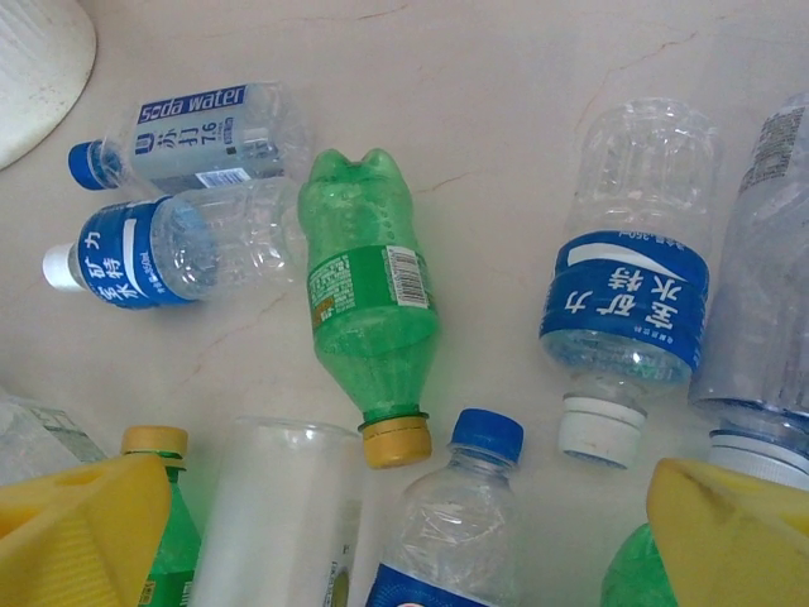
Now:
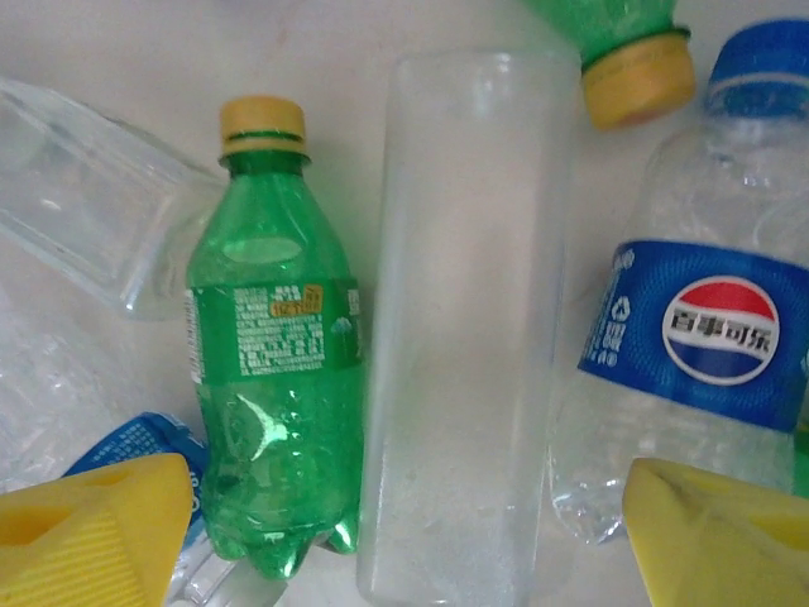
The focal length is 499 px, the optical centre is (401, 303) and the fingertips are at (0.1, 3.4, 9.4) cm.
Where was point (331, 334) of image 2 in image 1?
out of view
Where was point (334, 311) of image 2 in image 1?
[164, 602]
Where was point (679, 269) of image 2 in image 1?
[393, 591]
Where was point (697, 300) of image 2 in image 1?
out of view
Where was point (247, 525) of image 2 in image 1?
out of view
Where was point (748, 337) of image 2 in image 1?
out of view
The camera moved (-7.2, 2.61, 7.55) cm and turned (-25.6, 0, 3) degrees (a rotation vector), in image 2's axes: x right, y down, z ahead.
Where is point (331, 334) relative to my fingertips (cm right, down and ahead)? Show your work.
In image 1: out of view, so can't triangulate
Estimated depth ≈ 16.0 cm
Right of the camera = (x − centre x) × depth ÷ focal length = (331 − 401) × 16.0 ÷ 499 = -2.2 cm
Down from the camera = (y − centre y) × depth ÷ focal length = (334 − 303) × 16.0 ÷ 499 = 1.0 cm
From the fingertips = (right, down, depth) − fingertips = (-2.2, 1.0, 16.0) − (0.1, 3.4, 9.4) = (-2.3, -2.4, 6.6) cm
Between the fingers? no
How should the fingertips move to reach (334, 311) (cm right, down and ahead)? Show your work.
In image 1: (164, 602)
Lens distortion: small
With the camera's turn undone = (164, 602) rotated by (25.6, 0, -3) degrees = (206, 359)
Shift in x = 206 − 334 = -128 px
Pixels from centre = 206 − 401 = -195 px
Depth = (focal length × move right − pixels from centre × move ahead) ÷ shift = (499 × (-7.2) − (-195) × 7.55) ÷ (-128) = (-3592.8 − (-1472.25)) ÷ (-128) = -2120.55 ÷ (-128) = 16.6 cm
Right of the camera = (x − centre x) × depth ÷ focal length = (334 − 401) × 16.6 ÷ 499 = -2.2 cm
Down from the camera = (y − centre y) × depth ÷ focal length = (311 − 303) × 16.6 ÷ 499 = 0.3 cm
From the fingertips = (right, down, depth) − fingertips = (-2.2, 0.3, 16.6) − (0.1, 3.4, 9.4) = (-2.3, -3.1, 7.2) cm
Between the fingers? no
